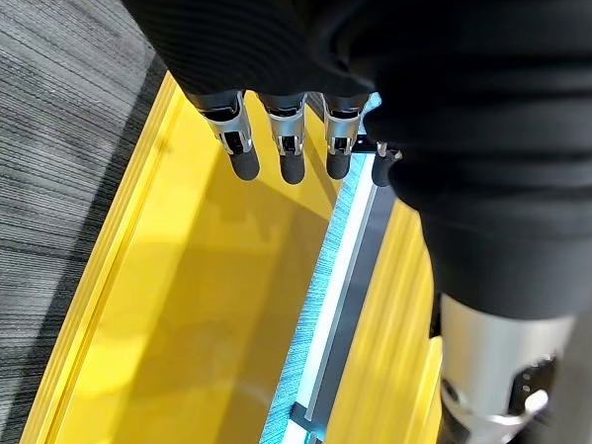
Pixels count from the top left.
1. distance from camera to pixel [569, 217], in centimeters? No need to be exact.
Approximately 5 cm.
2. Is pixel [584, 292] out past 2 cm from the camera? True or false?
True.
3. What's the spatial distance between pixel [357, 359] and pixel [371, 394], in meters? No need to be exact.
Approximately 0.02 m.
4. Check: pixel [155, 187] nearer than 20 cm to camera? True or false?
False.
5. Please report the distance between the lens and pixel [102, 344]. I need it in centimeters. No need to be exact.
Approximately 35 cm.
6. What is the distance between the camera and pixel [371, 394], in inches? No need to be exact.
Approximately 6 in.
